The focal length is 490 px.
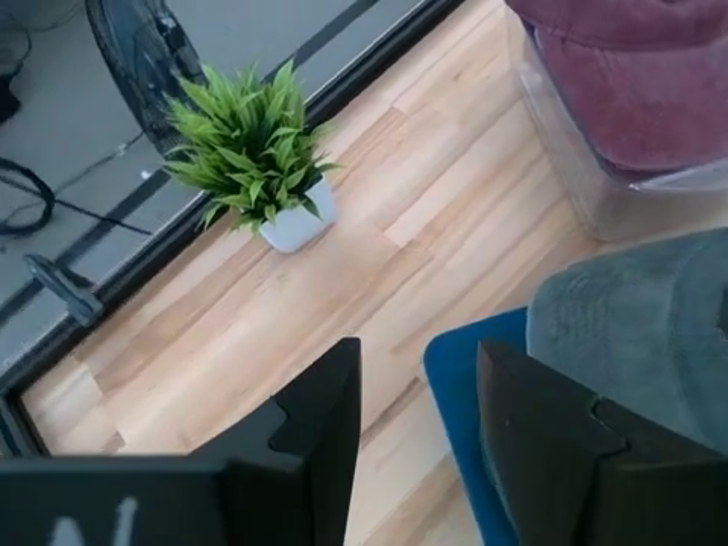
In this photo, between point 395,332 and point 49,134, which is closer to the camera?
point 395,332

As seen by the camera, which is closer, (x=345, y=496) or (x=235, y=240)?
(x=345, y=496)

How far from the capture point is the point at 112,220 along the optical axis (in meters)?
1.659

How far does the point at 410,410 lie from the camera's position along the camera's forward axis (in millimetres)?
362

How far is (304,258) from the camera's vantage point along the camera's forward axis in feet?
1.425

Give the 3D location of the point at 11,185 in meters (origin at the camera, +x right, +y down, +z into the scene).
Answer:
(-1.269, -0.314, 1.788)

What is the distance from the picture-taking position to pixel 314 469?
62mm

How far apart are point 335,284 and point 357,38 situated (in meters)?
1.613

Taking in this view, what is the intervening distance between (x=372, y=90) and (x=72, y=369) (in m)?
0.386

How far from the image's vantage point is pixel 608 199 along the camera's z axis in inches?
12.89

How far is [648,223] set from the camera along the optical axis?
14.04 inches

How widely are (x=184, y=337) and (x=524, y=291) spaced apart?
0.288m

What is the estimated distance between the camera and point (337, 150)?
475 millimetres

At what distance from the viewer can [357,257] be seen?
1.389 ft

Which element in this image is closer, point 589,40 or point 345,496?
point 345,496

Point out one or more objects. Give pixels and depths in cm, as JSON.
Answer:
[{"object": "small potted plant", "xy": [254, 144], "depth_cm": 33.9}]

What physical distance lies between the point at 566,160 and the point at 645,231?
0.266ft

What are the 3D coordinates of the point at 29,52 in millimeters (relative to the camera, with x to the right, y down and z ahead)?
(-1449, -957, 2156)
